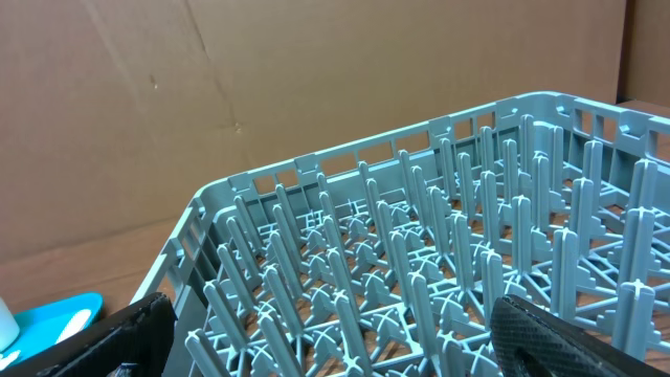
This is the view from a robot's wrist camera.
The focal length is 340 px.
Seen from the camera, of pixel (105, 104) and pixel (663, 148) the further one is pixel (105, 104).
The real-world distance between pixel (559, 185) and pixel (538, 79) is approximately 24.7 cm.
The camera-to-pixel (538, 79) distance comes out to 56.8 cm.
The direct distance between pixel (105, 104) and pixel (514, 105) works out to 63.1 cm.
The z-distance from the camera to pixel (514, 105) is 45.2 cm.
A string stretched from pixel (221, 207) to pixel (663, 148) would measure 52.0 cm.
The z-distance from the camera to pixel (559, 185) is 41.3 cm.
